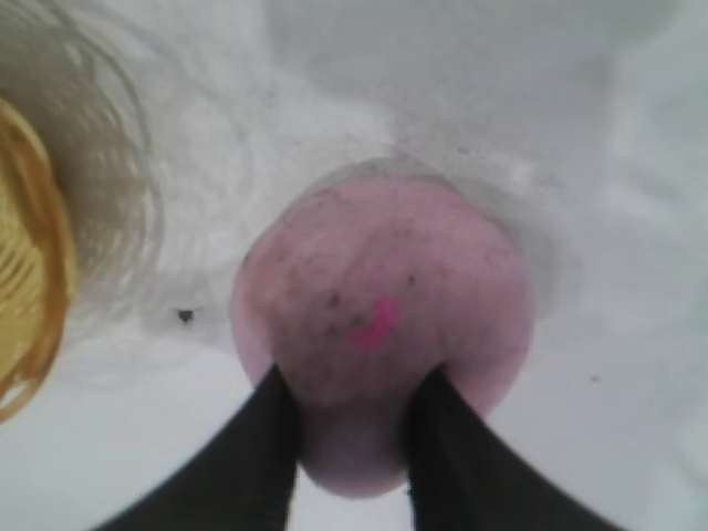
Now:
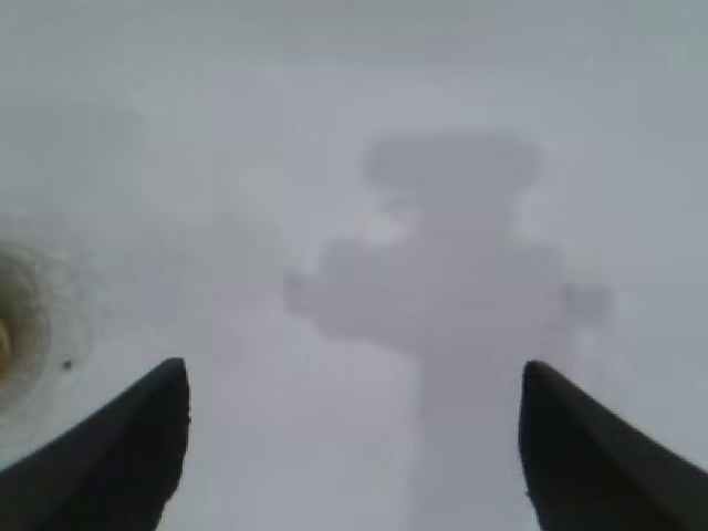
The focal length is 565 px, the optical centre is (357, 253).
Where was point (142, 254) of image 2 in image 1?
[424, 122]
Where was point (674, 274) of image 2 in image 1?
out of view
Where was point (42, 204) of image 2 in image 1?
out of view
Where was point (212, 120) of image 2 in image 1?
out of view
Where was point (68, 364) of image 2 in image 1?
[189, 313]
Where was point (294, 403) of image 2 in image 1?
[644, 497]
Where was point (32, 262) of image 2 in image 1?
[140, 70]
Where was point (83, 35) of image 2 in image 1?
out of view
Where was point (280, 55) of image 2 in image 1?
out of view
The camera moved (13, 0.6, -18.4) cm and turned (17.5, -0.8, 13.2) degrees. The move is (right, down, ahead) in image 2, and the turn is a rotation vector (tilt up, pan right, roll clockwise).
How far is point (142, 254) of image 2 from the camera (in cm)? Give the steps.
Match in image 1: (424, 122)
Lens distortion: small
With the camera's turn undone = (424, 122) rotated by (-17.5, 0.8, -13.2) degrees = (419, 283)
Parallax in x = 419 - 142 = 277 px
Pixels from centre = 419 - 357 = 62 px
Depth = (focal length · move right - pixels from centre · move ahead) / parallax = (565 · 13 - 62 · (-18.4)) / 277 = (7345 - (-1140.8)) / 277 = 8485.8 / 277 = 30.6 cm
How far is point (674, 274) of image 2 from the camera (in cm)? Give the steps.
Match in image 1: out of view, so can't triangulate
Depth ≈ 29.3 cm
